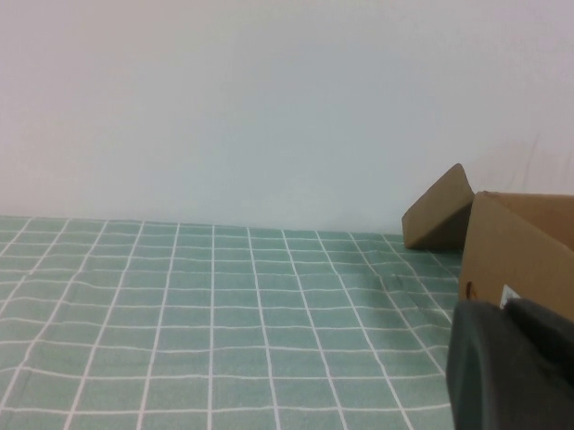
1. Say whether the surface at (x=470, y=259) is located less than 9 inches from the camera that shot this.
no
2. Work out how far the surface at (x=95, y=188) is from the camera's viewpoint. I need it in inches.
28
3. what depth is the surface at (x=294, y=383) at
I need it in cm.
43
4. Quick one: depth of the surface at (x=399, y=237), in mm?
738
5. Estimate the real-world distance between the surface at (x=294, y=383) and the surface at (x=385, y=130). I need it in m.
0.38
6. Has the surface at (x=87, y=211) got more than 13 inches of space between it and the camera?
yes
